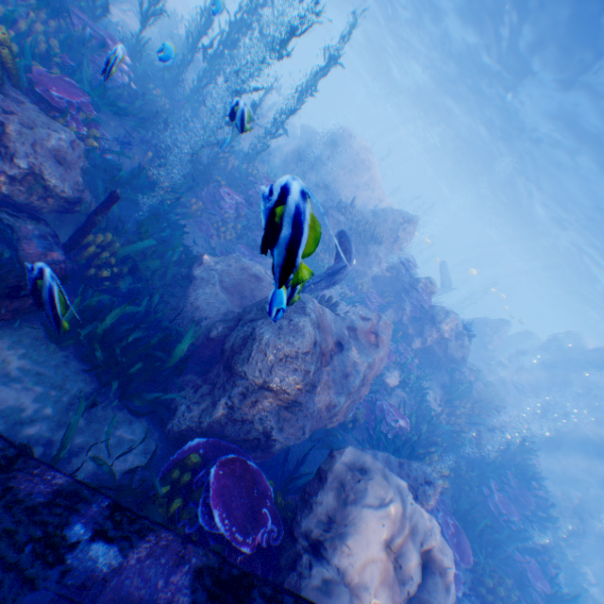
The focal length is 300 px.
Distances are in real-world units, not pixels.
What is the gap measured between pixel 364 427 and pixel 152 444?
6562 millimetres

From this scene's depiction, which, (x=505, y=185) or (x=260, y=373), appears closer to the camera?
(x=260, y=373)

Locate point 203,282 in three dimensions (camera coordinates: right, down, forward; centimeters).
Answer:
(-225, -44, 688)

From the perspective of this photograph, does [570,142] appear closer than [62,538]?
No

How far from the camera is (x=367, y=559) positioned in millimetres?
3520

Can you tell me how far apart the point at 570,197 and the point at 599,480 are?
17209 millimetres

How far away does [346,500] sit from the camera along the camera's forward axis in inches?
150

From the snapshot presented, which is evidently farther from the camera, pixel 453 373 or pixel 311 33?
pixel 311 33

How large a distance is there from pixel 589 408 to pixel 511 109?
61.4 feet

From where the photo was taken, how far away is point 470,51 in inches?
692

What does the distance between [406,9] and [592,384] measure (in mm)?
27520

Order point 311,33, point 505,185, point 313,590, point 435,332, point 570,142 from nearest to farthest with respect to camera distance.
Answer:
point 313,590, point 435,332, point 570,142, point 505,185, point 311,33

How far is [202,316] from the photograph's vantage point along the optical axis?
629cm

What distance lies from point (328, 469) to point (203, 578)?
82.6 inches

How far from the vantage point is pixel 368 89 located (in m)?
49.2

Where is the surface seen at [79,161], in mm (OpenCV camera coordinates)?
(-3904, -2462, 5305)

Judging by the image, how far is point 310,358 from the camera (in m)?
5.34

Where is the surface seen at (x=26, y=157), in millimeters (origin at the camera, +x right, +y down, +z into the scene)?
(-4178, -2200, 4586)

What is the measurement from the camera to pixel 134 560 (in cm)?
222

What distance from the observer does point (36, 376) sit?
3.65m

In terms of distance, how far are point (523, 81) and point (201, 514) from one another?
22230mm

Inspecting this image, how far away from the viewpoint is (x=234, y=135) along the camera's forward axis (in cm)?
951

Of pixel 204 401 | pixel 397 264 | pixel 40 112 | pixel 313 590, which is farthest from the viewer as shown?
pixel 397 264
